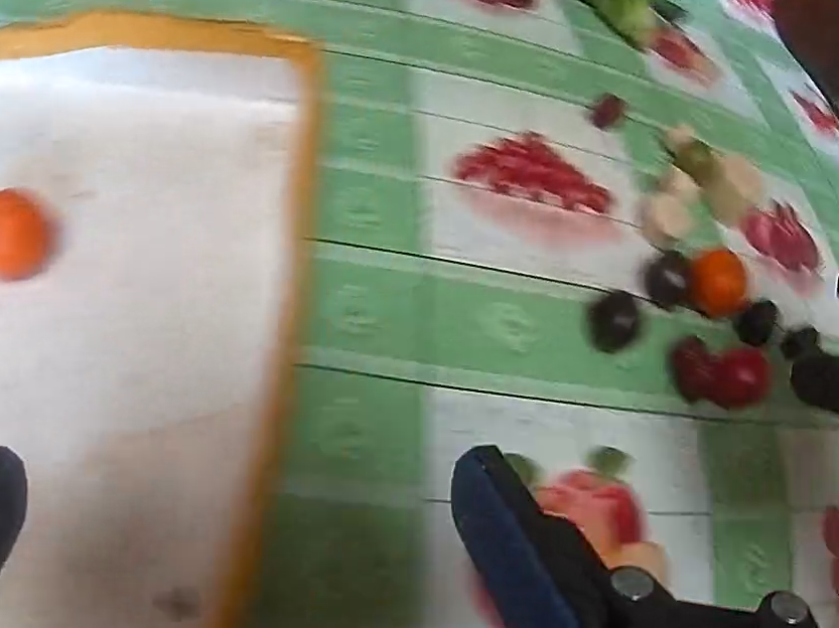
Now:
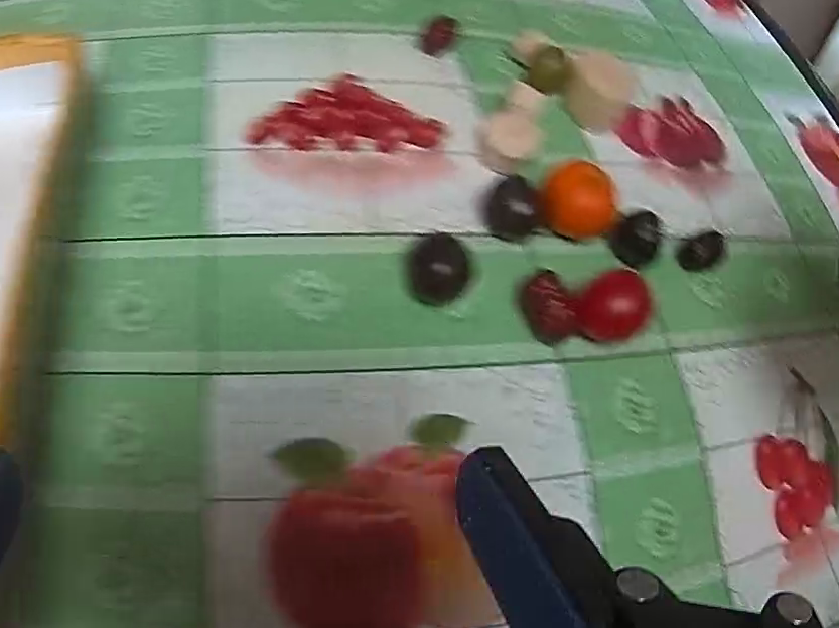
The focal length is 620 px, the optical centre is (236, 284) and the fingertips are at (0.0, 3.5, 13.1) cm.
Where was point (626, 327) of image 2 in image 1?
[747, 397]
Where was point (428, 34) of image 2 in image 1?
[599, 109]
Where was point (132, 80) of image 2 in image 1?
[341, 93]
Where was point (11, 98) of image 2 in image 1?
[238, 83]
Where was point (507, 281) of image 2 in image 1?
[661, 342]
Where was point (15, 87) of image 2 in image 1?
[245, 74]
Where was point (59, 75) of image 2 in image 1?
[297, 74]
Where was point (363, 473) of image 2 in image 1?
[551, 490]
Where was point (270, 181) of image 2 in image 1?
[475, 216]
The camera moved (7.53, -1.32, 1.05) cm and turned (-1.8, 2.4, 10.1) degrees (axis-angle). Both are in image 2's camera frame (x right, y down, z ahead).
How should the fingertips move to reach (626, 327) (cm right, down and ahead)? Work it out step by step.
Match in image 1: (747, 397)
Lens distortion: too large to triangulate
Depth: about 19.8 cm
Right of the camera: about 14.5 cm
Down from the camera: about 1.6 cm
Offset = (right, down, depth) - fingertips = (14.5, 1.6, 19.8) - (0.0, 3.5, 13.1) = (14.5, -1.9, 6.7) cm
Would closing now pinch that exact spot? no
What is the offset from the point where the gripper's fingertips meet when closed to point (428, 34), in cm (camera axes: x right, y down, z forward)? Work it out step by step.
Match in image 1: (599, 109)
Lens distortion: too large to triangulate
Depth: about 29.7 cm
Right of the camera: about 10.1 cm
Down from the camera: about -13.2 cm
Offset = (right, down, depth) - fingertips = (10.1, -13.2, 29.7) - (0.0, 3.5, 13.1) = (10.1, -16.7, 16.6) cm
Would closing now pinch that exact spot? no
